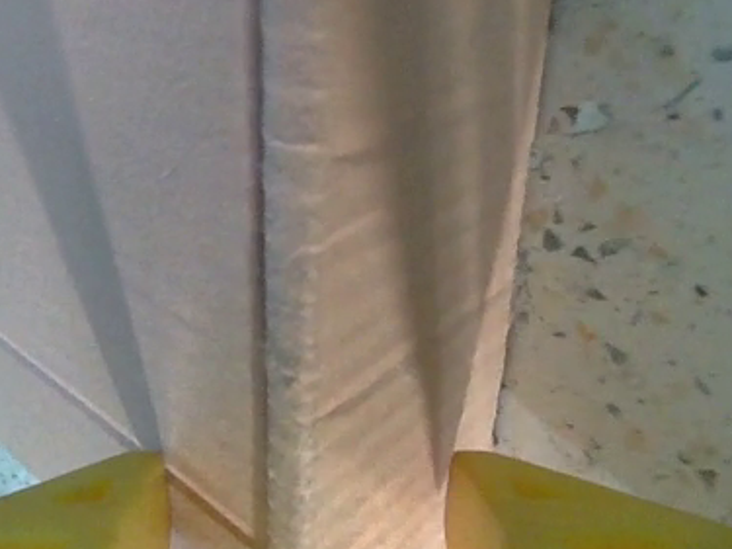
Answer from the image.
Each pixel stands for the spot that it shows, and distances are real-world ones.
As the crow flies, the point at <516, 505> to the point at <549, 28> is 5 centimeters.
The camera depth at the point at <180, 264> is 8 centimeters.
Measured from the camera, the closer of the point at <652, 436> and the point at <485, 12> is the point at <485, 12>.
The distance between the lens and the point at <516, 505> is 8 centimeters.
The point at <672, 264> is at a depth of 9 centimeters.
